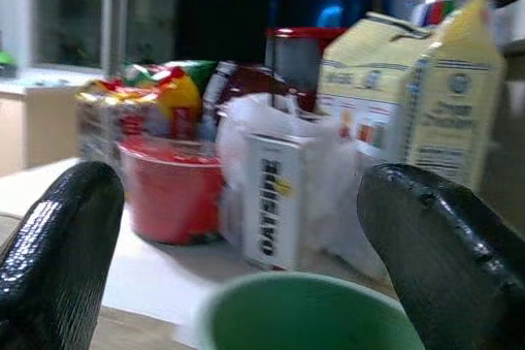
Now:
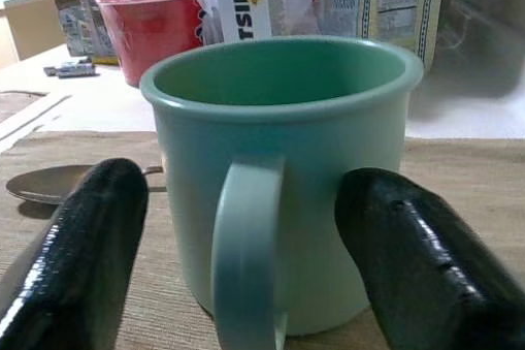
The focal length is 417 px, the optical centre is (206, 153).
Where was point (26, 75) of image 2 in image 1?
[30, 191]
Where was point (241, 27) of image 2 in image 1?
[265, 212]
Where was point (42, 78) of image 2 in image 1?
hidden
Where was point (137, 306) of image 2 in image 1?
out of view
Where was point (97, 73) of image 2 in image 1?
hidden
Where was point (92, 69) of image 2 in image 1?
hidden
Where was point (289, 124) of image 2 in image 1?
out of view
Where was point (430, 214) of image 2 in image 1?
on the gripper
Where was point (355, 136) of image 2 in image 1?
out of view
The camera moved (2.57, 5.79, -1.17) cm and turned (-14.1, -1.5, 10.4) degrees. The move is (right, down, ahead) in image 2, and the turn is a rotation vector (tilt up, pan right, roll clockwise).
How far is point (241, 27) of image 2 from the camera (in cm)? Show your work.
Match in image 1: (265, 212)
Lens distortion: small
With the camera's turn undone = (265, 212) rotated by (14.1, 1.5, -10.4) degrees = (276, 97)
Parallax in y = 97 − 27 = 70 px
Pixels from centre = 97 − 153 = -56 px
Depth = (focal length × move down − pixels from centre × move ahead) / parallax = (417 × 5.79 − (-56) × (-1.17)) / 70 = (2414.43 − 65.52) / 70 = 2348.91 / 70 = 33.6 cm
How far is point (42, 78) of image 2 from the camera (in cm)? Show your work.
Match in image 1: hidden, so can't triangulate
Depth ≈ 49.7 cm
